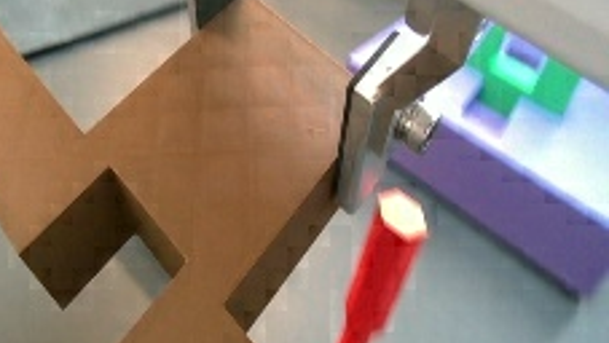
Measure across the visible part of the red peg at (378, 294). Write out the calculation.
Real size ≈ 2.2 cm
Edges: (349, 286), (395, 300)
Size in pixels = √((395 - 349)² + (300 - 286)²) = 48 px
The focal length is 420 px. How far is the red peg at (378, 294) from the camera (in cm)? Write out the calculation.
Distance = focal length · real size / size in pixels = 420 · 2.2 / 48 = 19.3 cm
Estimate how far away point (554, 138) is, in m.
0.350
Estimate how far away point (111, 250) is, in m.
0.144
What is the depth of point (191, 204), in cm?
12.1
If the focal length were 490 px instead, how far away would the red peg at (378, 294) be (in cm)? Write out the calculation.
Distance = focal length · real size / size in pixels = 490 · 2.2 / 48 = 22.5 cm
